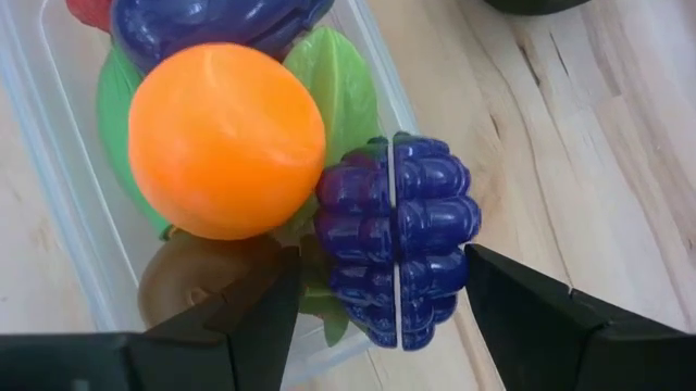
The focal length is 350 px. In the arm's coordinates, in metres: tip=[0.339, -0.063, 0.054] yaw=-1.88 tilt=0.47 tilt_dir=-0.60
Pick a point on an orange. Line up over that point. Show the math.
Orange: pixel (228, 144)
Spot straight below the gripper: (383, 258)
Error right in the picture ~ -0.041 m
Error up in the picture ~ 0.028 m
Picture right, in the arm's axes = (cos(yaw), sin(yaw)) = (cos(-1.88), sin(-1.88)) = (-0.304, -0.953)
Picture up, in the arm's axes = (-sin(yaw), cos(yaw)) = (0.953, -0.304)
Move = error right * picture right + error up * picture up = -0.041 * (-0.304, -0.953) + 0.028 * (0.953, -0.304) = (0.039, 0.031) m
New position = tip + move = (0.339, -0.063) + (0.039, 0.031) = (0.378, -0.032) m
Length of the move = sqrt(0.039**2 + 0.031**2) = 0.050 m
Lined up before the move (within 0.02 m)? 0.050 >= 0.02, so no
